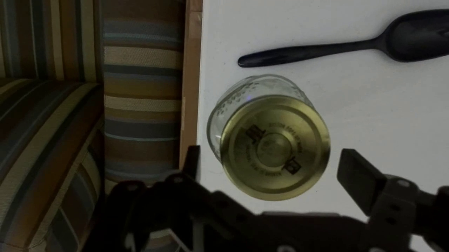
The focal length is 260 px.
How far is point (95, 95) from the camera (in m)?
0.48
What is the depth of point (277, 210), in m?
0.35
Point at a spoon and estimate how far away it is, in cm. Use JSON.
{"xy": [414, 39], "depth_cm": 28.5}
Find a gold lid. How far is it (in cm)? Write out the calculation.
Position in the image: (275, 148)
Edge pixels: (220, 148), (329, 148)
Size in the image = 329 - 220 = 109 px
True size ≈ 6.6 cm
Depth = focal length × true size / size in the image = 260 × 6.6 / 109 = 15.7 cm
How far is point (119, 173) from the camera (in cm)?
39.6
